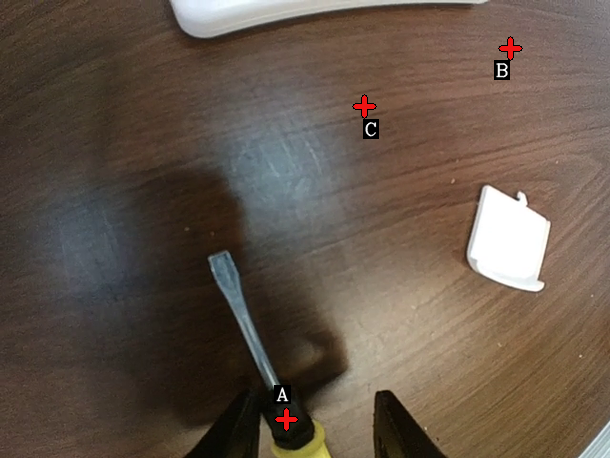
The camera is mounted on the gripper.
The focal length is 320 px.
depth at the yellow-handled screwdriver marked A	9.1cm
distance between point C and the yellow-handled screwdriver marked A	10.6cm
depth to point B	11.5cm
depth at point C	10.1cm
